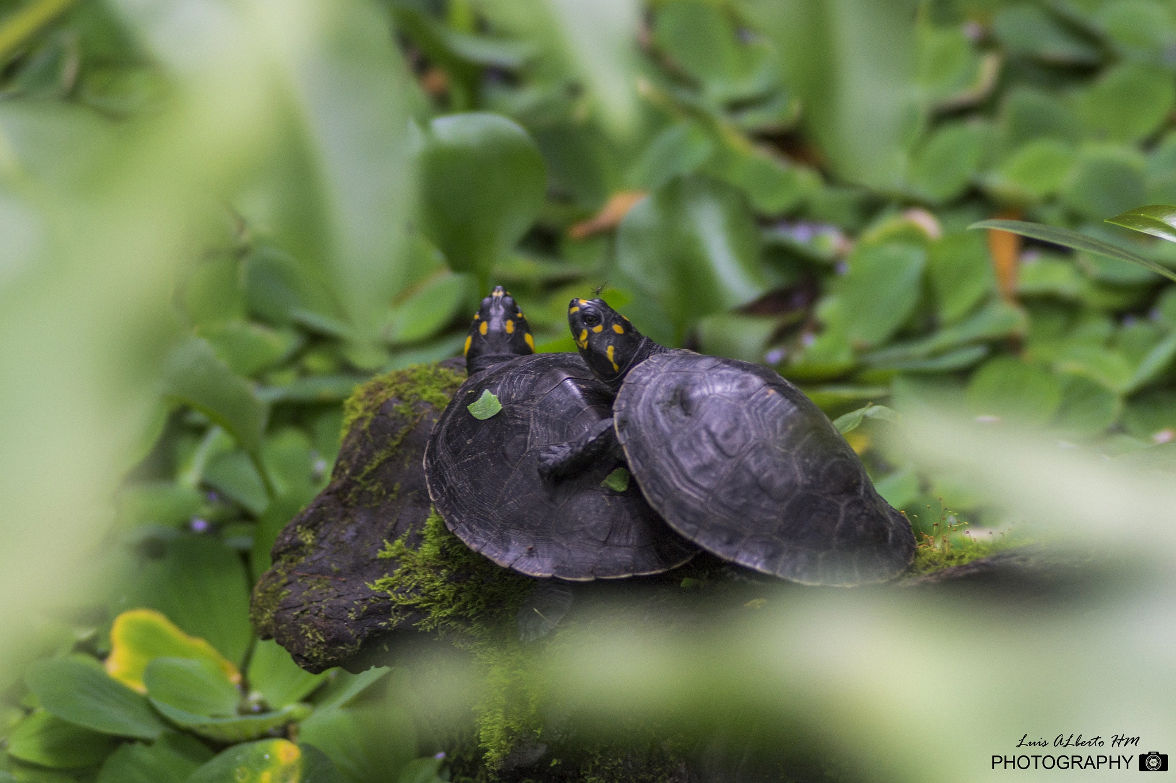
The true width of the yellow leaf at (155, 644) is 6.8 cm.
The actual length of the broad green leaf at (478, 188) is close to 15.9 cm.
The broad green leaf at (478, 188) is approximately 10.8 cm in width.
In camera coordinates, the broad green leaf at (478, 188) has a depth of 95.1 cm.
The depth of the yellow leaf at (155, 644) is 88.8 cm.
